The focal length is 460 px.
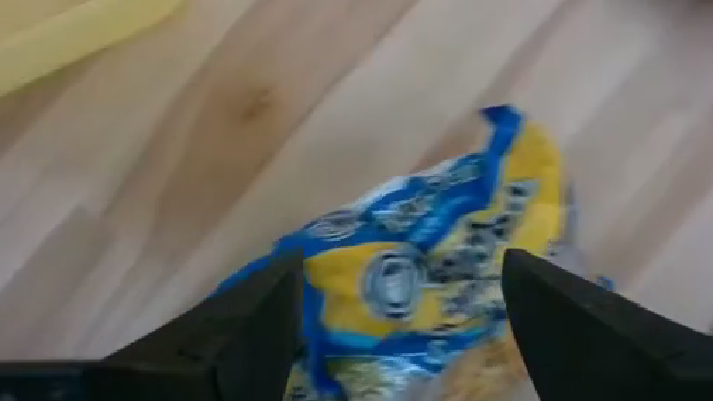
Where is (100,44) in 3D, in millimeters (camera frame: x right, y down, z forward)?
(-88, -54, 155)

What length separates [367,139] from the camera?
7.16 inches

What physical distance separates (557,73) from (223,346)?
17.9 centimetres

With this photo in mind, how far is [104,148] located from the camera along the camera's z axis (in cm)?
16.5

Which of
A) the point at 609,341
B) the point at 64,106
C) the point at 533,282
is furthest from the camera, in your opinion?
the point at 64,106

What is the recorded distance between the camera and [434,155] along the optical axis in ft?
0.618

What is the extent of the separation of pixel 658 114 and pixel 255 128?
0.587 ft

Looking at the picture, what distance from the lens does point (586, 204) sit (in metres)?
0.207

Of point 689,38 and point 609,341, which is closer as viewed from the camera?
point 609,341

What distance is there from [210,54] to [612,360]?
153 mm

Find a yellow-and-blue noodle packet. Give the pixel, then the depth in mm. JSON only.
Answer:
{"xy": [437, 269], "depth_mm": 133}

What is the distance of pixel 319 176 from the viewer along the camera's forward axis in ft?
0.596

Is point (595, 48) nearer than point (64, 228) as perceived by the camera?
No

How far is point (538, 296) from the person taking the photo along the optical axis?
87 mm

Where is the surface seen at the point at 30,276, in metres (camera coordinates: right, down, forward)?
(-0.121, 0.028, 0.171)

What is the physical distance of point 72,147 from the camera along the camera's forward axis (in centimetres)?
16.3

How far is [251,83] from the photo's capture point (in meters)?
0.169

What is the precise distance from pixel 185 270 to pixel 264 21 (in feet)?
0.328
